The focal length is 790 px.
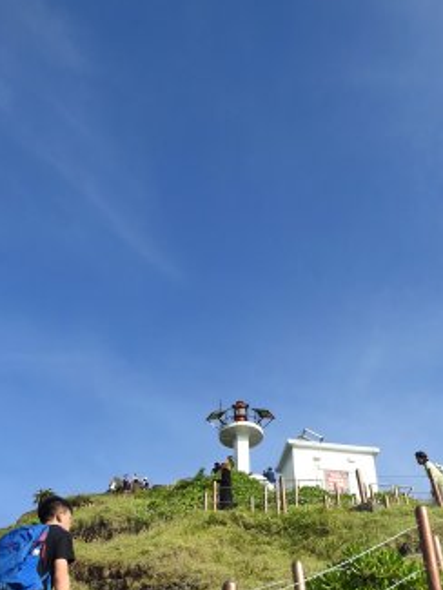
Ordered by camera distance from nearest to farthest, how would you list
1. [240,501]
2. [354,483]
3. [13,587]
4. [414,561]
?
[13,587], [414,561], [240,501], [354,483]

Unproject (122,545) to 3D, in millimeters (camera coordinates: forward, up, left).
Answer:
(19254, -6196, 2409)

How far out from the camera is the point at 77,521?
79.9 feet

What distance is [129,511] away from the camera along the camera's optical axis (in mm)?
25016

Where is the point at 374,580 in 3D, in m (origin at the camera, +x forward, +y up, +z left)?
(9.29, -3.49, -1.86)

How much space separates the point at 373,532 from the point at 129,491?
18.5m

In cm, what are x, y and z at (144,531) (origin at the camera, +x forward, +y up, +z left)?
(2241, -680, 219)

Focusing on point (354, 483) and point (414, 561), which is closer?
point (414, 561)

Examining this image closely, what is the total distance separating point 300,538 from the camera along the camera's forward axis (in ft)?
61.7

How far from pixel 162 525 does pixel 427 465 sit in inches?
299

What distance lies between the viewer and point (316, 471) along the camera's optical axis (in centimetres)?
3340

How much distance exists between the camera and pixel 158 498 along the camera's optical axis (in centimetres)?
2778

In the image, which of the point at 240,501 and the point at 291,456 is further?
the point at 291,456

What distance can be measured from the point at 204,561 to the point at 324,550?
2.70m

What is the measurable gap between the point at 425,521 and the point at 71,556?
182 inches

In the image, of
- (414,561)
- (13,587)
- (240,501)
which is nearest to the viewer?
(13,587)

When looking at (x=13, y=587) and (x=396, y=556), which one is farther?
(x=396, y=556)

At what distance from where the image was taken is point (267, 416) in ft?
132

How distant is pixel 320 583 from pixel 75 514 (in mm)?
16983

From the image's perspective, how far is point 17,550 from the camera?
5.13m

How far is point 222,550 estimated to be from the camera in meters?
18.0

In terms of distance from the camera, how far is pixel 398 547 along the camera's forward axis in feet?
50.8

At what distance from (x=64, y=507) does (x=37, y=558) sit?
0.53m
